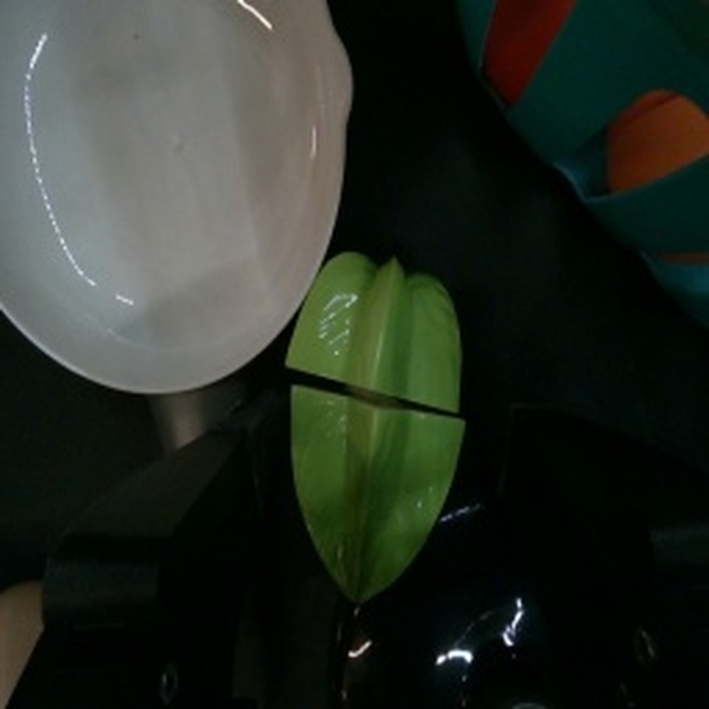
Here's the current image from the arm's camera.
Of the green starfruit seen at (380,416) and the white bowl seen at (156,195), the one with the larger depth is the white bowl.
Of pixel (170,469) and pixel (200,45), the one with the larger depth is pixel (200,45).
The estimated distance from pixel (566,350) to the white bowl seen at (156,195) is 14.7 centimeters.
Pixel (222,51) is at a depth of 14.8 centimeters.
From the lens, pixel (120,425) is about 15.4 centimeters away.
From the lens, pixel (566,350) is about 15.2 centimeters away.
